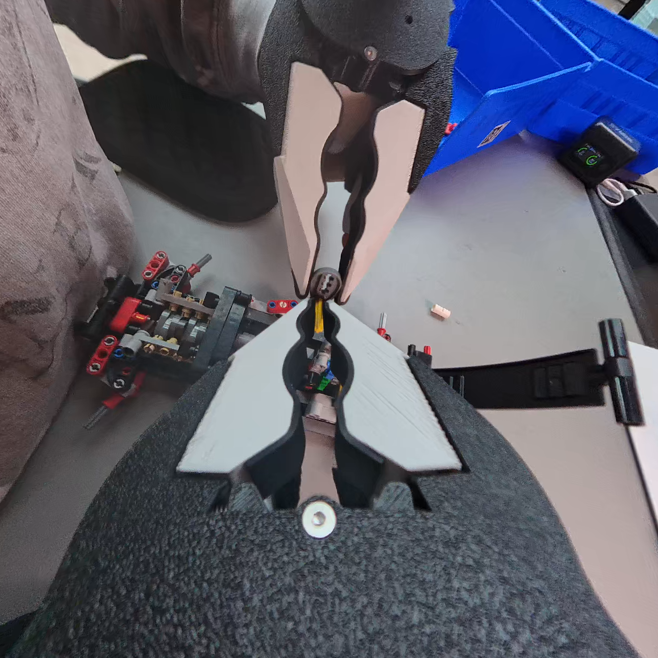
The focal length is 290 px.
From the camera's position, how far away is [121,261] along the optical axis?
0.630 ft

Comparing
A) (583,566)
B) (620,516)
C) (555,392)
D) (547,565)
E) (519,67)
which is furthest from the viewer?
(519,67)

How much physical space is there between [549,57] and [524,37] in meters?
0.045

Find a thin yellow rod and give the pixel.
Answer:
[318,319]

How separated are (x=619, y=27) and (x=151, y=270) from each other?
82.6cm

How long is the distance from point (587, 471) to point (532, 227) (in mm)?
284

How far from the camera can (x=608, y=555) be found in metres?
0.236

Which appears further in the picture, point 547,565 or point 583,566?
point 583,566

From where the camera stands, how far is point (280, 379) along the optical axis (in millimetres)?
87

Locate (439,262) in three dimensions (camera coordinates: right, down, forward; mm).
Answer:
(115, -69, 309)

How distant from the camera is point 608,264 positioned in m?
0.400

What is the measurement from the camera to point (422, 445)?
69mm

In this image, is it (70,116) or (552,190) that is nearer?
(70,116)

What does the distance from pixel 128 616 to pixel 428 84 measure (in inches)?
8.09

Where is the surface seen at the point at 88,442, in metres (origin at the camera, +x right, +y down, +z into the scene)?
(-0.140, 0.066, 0.166)

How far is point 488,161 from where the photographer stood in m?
0.411

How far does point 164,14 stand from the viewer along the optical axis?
0.659 ft

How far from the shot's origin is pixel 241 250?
245mm
